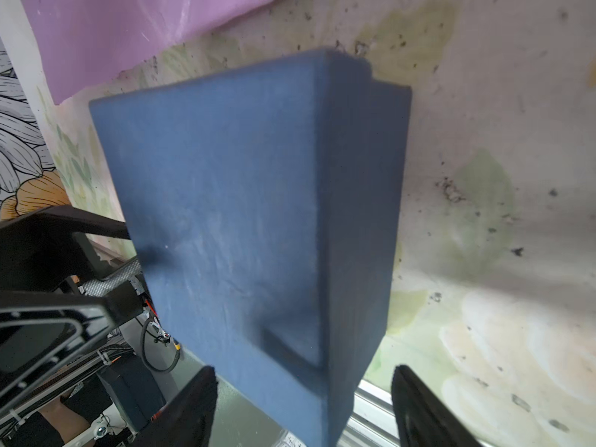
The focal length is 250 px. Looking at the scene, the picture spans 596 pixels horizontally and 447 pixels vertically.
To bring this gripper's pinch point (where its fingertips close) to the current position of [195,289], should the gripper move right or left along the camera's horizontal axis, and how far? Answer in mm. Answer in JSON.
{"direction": "left", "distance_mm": 50}

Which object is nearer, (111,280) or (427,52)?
(427,52)

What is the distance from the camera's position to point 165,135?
96 mm

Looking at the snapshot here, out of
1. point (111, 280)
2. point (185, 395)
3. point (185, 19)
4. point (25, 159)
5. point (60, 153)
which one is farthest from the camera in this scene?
point (25, 159)

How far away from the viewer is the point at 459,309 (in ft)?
0.395

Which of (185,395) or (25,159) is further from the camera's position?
(25,159)

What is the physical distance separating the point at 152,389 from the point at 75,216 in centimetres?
60.4

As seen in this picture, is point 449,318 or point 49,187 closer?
point 449,318

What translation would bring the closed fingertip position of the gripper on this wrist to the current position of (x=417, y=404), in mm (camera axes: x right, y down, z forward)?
(33, -6, -22)

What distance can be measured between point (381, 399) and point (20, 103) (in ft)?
2.498

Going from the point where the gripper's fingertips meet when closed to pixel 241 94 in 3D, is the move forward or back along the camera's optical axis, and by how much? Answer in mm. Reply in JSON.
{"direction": "back", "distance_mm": 23}

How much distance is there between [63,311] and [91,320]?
0.037 feet

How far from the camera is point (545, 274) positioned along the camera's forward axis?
0.315ft

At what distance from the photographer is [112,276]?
0.187 meters

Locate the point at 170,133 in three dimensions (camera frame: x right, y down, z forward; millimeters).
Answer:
(-46, -30, 94)

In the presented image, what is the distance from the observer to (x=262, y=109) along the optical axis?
6.5cm

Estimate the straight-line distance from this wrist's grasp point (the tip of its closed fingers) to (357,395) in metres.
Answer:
0.125

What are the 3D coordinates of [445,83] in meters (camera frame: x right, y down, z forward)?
(0.058, -0.051, 0.099)

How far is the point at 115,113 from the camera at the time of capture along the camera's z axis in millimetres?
113

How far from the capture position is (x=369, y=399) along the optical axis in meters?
0.179

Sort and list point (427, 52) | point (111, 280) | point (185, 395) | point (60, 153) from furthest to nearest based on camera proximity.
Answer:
point (60, 153)
point (111, 280)
point (427, 52)
point (185, 395)

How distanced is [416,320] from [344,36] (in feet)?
0.457

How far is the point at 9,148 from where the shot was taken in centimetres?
50.5

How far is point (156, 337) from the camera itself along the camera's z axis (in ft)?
1.501

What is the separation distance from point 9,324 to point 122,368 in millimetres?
619

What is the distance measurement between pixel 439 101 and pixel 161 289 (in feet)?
0.533

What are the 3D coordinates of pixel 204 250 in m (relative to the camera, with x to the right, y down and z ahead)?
(-0.038, 0.011, 0.103)
